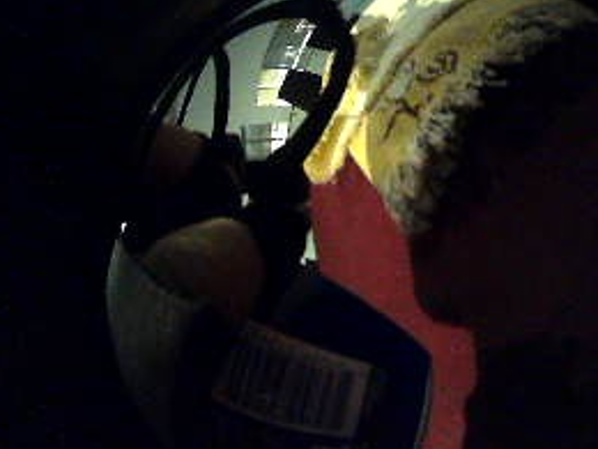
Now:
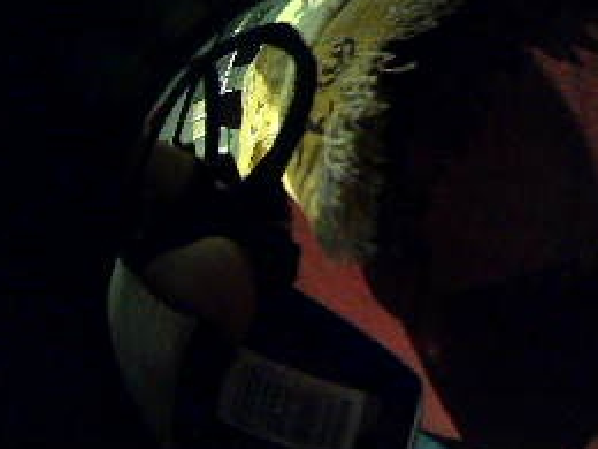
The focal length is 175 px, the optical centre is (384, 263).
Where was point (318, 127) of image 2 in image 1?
[413, 111]
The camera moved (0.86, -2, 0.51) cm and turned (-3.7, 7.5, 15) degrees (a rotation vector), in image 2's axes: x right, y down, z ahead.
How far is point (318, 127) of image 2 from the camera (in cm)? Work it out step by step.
In image 1: (413, 111)
Lens distortion: too large to triangulate
Estimated depth: about 4.1 cm
